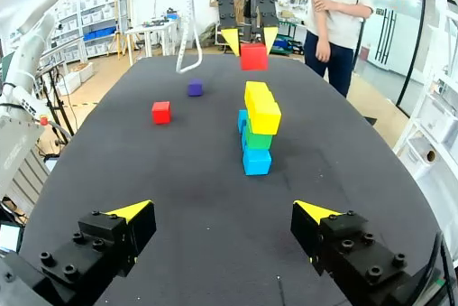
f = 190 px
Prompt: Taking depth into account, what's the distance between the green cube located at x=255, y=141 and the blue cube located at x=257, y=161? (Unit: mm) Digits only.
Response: 26

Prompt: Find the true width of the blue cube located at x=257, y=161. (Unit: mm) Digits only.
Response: 35

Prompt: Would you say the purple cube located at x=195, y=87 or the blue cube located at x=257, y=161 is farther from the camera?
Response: purple cube

